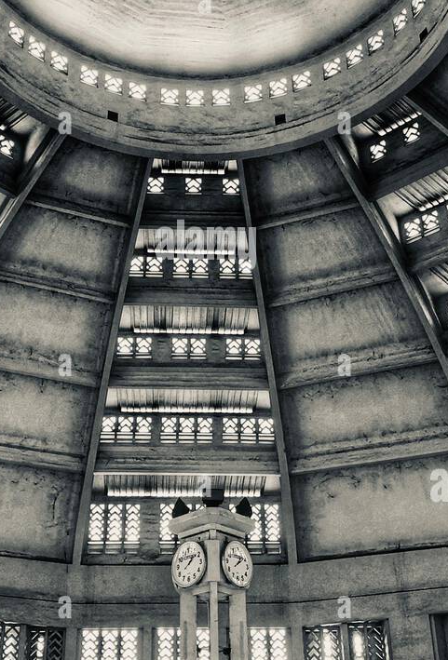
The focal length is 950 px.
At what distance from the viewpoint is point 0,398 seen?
2556 cm

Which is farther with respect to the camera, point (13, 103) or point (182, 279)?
point (182, 279)

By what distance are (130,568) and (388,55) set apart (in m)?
14.8

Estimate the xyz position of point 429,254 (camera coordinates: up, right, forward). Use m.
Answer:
(1.91, 5.18, 23.90)

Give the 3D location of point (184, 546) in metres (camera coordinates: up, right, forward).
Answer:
(-4.55, -0.83, 20.11)

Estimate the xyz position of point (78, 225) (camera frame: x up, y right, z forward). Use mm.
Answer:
(2692, -3745, 24229)

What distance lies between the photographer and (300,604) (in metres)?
25.6

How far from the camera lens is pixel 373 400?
26.1m

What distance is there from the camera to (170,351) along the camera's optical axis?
26309 millimetres

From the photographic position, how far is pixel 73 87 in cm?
2211

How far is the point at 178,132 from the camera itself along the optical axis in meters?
22.6

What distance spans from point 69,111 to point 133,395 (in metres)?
8.41

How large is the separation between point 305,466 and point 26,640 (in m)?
8.63

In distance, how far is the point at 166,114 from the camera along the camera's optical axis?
22753 mm

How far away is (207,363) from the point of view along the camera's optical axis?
26.2 meters

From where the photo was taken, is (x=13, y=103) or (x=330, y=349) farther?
(x=330, y=349)

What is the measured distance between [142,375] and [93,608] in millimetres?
6297

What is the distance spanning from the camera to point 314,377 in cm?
2588

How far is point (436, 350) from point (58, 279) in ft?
32.8

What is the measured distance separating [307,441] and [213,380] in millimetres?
3165

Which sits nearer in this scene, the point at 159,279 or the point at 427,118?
the point at 427,118
